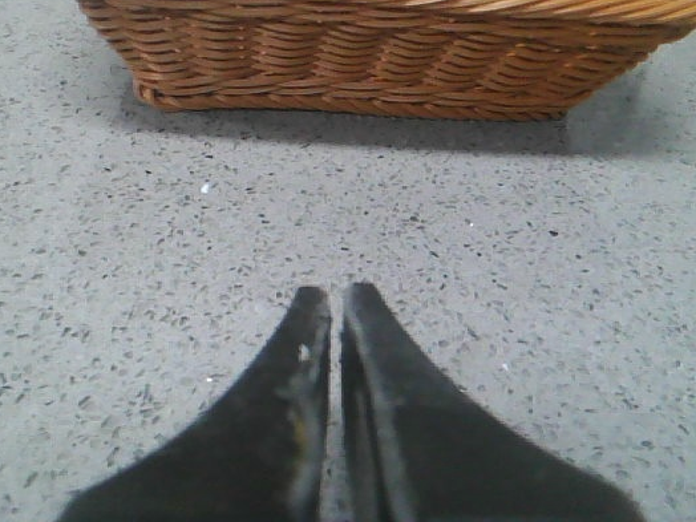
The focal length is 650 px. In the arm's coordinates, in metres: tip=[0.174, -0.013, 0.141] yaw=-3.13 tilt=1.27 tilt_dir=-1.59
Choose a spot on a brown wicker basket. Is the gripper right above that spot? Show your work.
Brown wicker basket: pixel (361, 44)
Spot straight below the gripper: (309, 473)
Offset right in the image ≈ 0.010 m
Offset up in the image ≈ 0.132 m
Image right, in the arm's axes = (cos(yaw), sin(yaw)) = (cos(-3.13), sin(-3.13)) = (-1.000, -0.012)
Image up, in the arm's axes = (-sin(yaw), cos(yaw)) = (0.012, -1.000)
Move = offset right * image right + offset up * image up = 0.010 * (-1.000, -0.012) + 0.132 * (0.012, -1.000) = (-0.008, -0.132) m
Target = tip + move = (0.174, -0.013) + (-0.008, -0.132) = (0.166, -0.145) m
Distance to move = sqrt((-0.008)^2 + (-0.132)^2) = 0.132 m
Lined up (within 0.02 m)? 0.132 >= 0.02, so no
